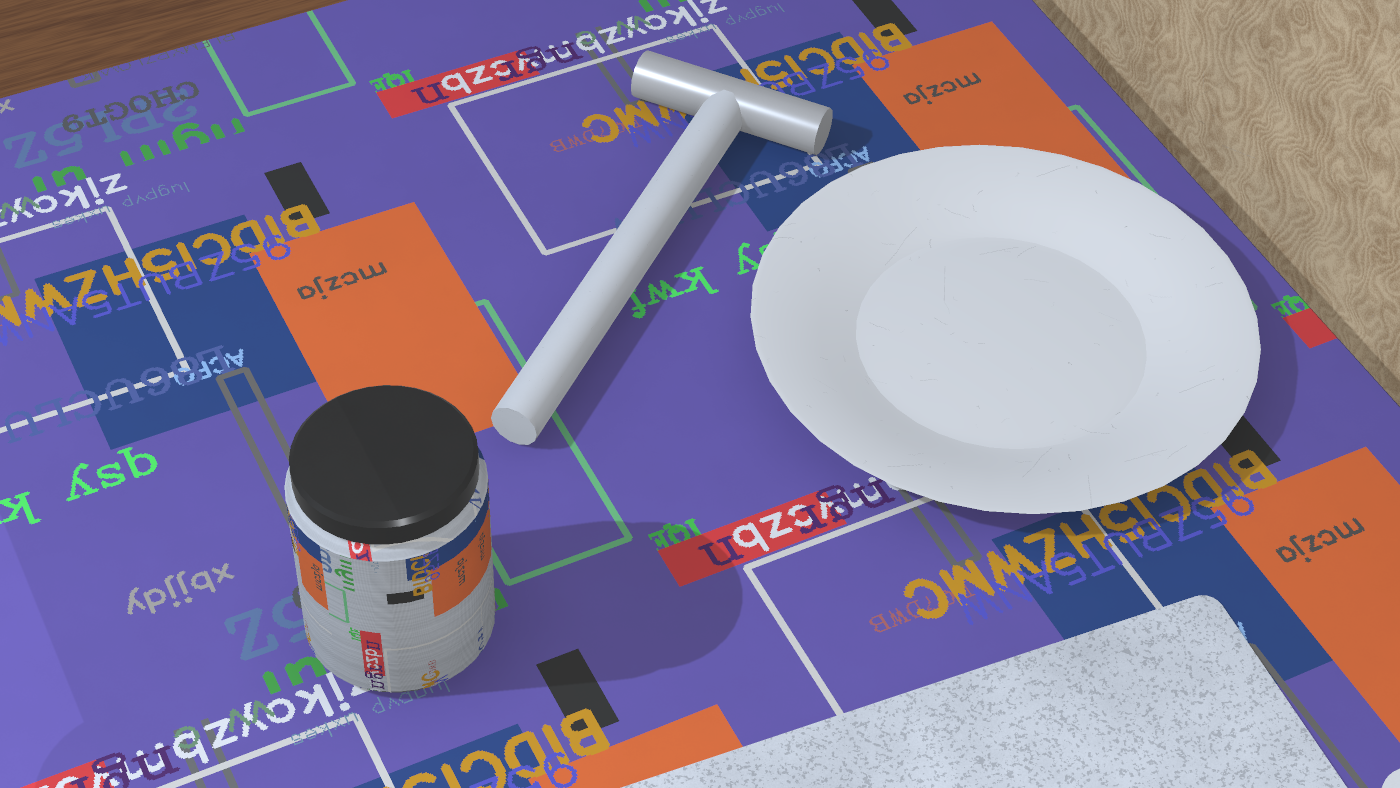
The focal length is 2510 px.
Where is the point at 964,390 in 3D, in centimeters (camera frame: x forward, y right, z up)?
(125.9, 13.3, 0.2)

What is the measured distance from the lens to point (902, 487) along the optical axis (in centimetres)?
119.4

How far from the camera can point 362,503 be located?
104.9 centimetres

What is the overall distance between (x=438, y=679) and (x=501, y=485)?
124mm

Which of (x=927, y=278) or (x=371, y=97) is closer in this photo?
(x=927, y=278)

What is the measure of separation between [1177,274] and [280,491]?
474mm

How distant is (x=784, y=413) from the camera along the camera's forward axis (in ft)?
4.104

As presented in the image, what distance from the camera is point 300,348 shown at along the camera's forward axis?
1.272m

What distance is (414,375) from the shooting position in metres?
1.261

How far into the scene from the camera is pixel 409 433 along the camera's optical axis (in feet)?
3.530

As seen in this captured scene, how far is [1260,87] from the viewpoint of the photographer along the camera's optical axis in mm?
1344

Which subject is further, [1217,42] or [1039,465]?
[1217,42]

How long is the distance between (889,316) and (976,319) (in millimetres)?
45

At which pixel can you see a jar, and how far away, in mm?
[391, 538], 1049 mm

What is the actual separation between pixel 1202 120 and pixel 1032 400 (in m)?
0.247

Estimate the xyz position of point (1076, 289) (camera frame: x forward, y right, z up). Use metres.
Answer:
(1.309, 0.196, 0.055)

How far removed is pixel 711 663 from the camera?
3.764 feet
